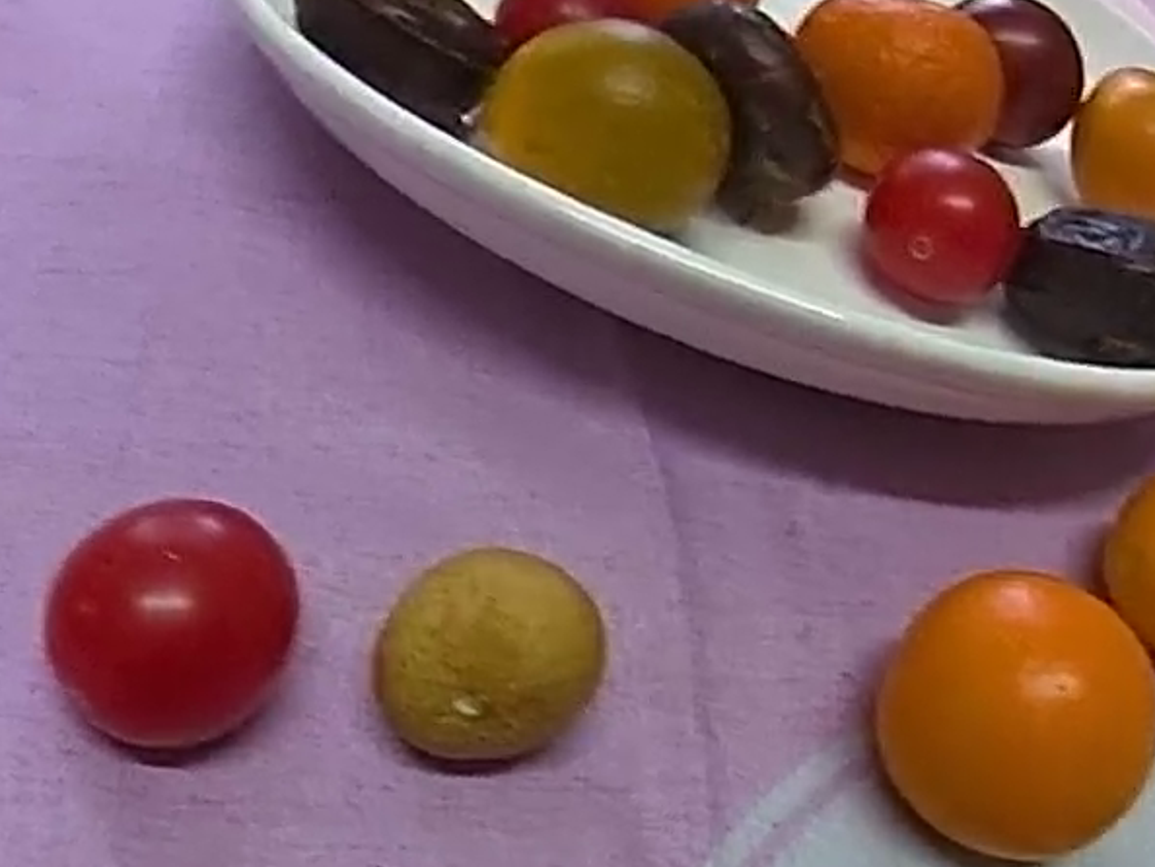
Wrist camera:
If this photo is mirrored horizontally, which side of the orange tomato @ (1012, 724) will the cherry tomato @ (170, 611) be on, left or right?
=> right
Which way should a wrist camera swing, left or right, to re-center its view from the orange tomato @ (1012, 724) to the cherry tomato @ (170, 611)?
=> left
